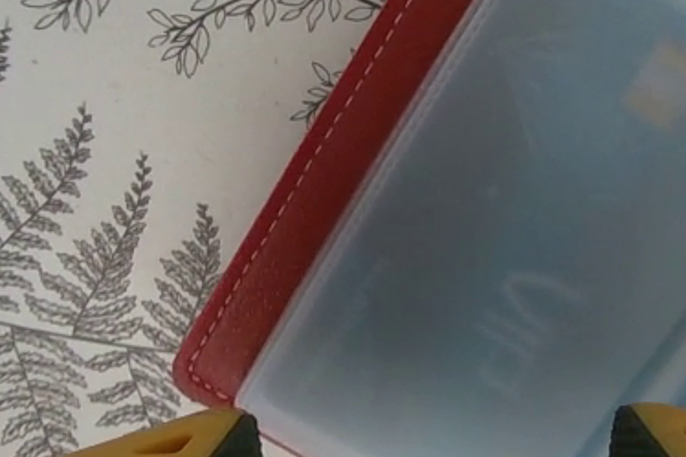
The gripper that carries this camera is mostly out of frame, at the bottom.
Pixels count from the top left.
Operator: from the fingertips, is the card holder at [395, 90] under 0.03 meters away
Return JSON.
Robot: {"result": false}
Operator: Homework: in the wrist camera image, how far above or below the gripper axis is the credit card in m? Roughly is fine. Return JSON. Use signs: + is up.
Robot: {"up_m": 0.02}
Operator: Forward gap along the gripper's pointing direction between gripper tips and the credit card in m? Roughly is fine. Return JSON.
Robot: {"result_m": 0.03}
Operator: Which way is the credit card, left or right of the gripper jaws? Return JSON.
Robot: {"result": "right"}
